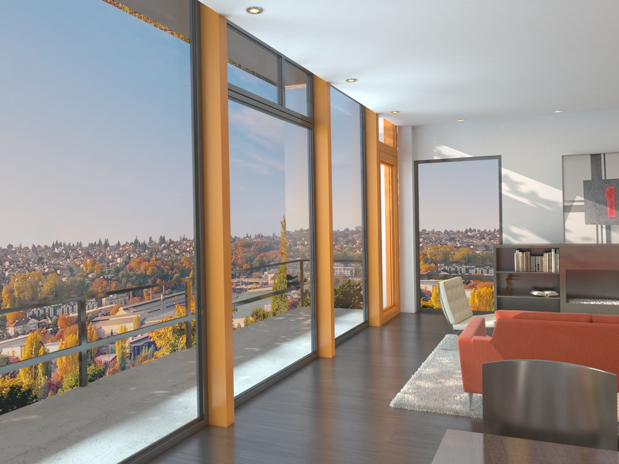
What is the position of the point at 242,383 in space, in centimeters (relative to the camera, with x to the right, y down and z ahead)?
(-58, 137, 469)

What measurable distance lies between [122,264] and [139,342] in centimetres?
54

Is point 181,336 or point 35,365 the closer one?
point 35,365

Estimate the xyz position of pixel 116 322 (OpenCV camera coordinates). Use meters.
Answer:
(-1.19, 0.59, 3.31)

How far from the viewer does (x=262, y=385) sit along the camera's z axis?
4.95 m

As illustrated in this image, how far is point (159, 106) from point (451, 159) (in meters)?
6.21

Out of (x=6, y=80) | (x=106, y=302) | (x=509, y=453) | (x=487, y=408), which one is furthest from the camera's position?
(x=106, y=302)

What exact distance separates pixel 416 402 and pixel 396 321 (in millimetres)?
3870

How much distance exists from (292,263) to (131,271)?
242cm

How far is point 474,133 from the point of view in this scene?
8.72 meters

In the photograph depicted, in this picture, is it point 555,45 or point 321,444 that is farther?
point 555,45

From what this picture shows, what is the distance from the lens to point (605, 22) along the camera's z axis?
4390 mm

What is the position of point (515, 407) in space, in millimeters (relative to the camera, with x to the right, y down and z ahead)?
(836, 730, 2172)

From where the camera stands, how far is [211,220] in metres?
4.11

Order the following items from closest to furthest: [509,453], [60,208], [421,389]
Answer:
[509,453]
[60,208]
[421,389]

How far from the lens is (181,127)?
3941 mm

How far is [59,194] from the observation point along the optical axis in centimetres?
294

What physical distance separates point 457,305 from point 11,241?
503 cm

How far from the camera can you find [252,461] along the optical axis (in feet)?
11.4

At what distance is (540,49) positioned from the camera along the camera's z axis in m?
5.08

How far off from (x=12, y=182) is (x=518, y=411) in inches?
101

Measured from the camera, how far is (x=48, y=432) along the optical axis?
285 centimetres

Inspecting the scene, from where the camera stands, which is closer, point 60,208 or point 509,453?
point 509,453
